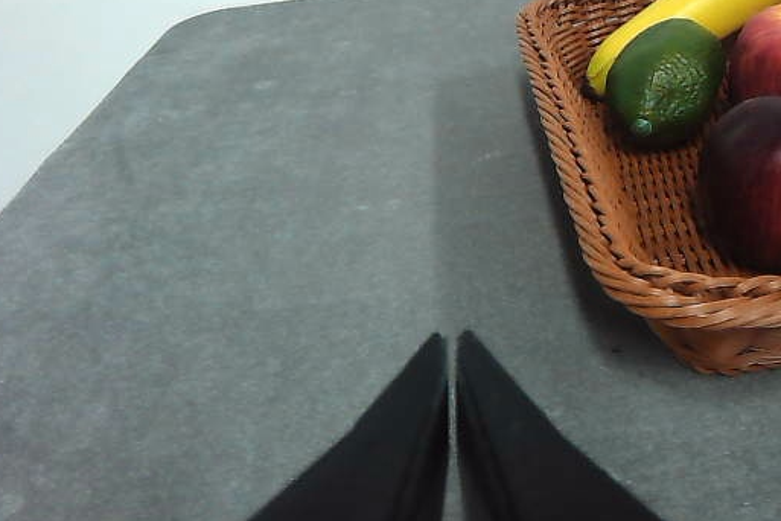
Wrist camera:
**Question:** With 12 o'clock as straight ahead, which is closer to the direction of the wicker basket near (726, 319) for a viewer at the camera looking where it looks: 3 o'clock or 9 o'clock?
A) 9 o'clock B) 3 o'clock
**Answer:** B

**Question:** In the picture, is moving to the green fruit near (666, 75) from the centre a move towards or away from the right edge?
A) towards B) away from
**Answer:** A

